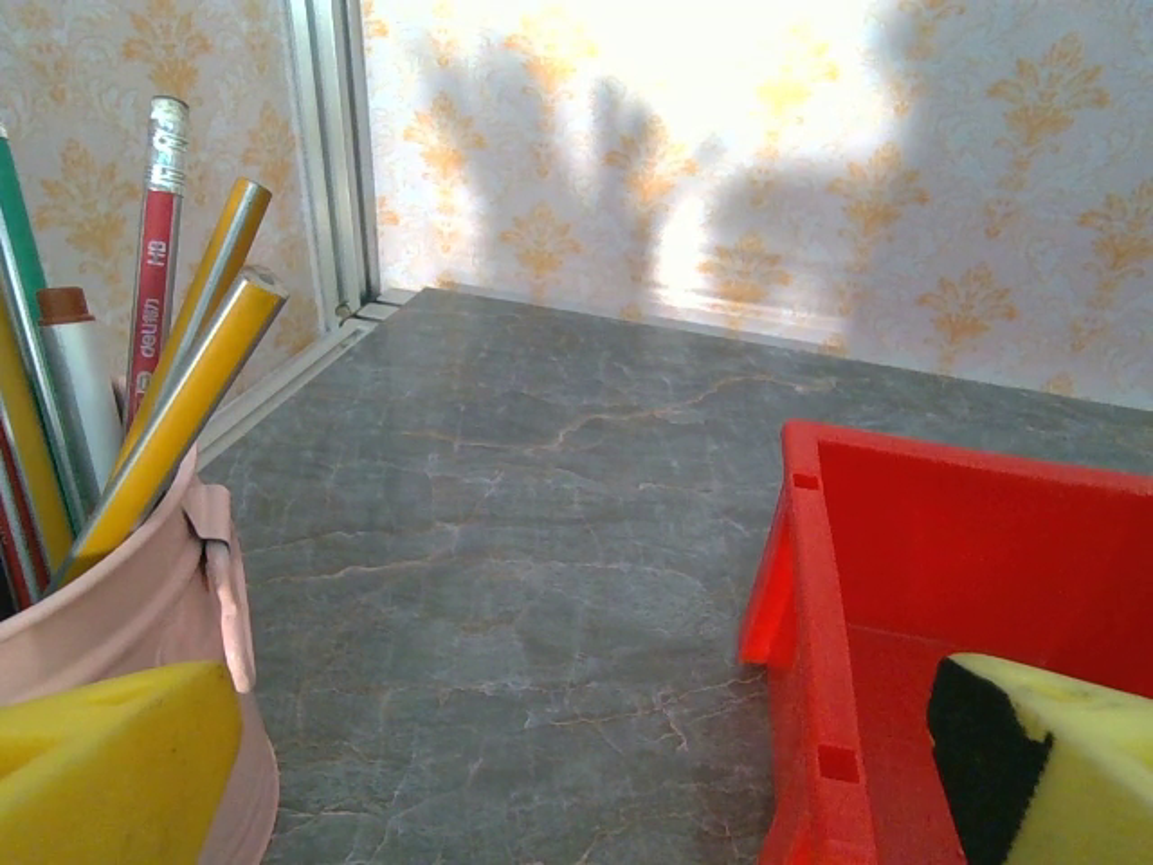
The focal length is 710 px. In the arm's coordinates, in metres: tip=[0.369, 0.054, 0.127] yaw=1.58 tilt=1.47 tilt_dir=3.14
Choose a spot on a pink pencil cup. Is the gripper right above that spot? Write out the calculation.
Pink pencil cup: at (108, 604)
Where the gripper would land: below the image
Offset right in the image ≈ -0.077 m
Offset up in the image ≈ 0.023 m
Image right, in the arm's axes = (cos(yaw), sin(yaw)) = (cos(1.58), sin(1.58)) = (-0.009, 1.000)
Image up, in the arm's axes = (-sin(yaw), cos(yaw)) = (-1.000, -0.009)
Move = offset right × image right + offset up × image up = -0.077 × (-0.009, 1.000) + 0.023 × (-1.000, -0.009) = (-0.022, -0.077) m
Goal = tip + move = (0.369, 0.054) + (-0.022, -0.077) = (0.347, -0.023) m
Distance to move = √((-0.022)² + (-0.077)²) = 0.080 m
Lined up (within 0.02 m)? 0.080 ≥ 0.02, so no
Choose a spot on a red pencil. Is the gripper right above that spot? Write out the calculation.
Red pencil: at (154, 271)
Where the gripper would land: below the image
Offset right in the image ≈ -0.090 m
Offset up in the image ≈ 0.081 m
Image right, in the arm's axes = (cos(yaw), sin(yaw)) = (cos(1.58), sin(1.58)) = (-0.009, 1.000)
Image up, in the arm's axes = (-sin(yaw), cos(yaw)) = (-1.000, -0.009)
Move = offset right × image right + offset up × image up = -0.090 × (-0.009, 1.000) + 0.081 × (-1.000, -0.009) = (-0.080, -0.091) m
Goal = tip + move = (0.369, 0.054) + (-0.080, -0.091) = (0.289, -0.037) m
Distance to move = √((-0.080)² + (-0.091)²) = 0.121 m
Lined up (within 0.02 m)? 0.121 ≥ 0.02, so no
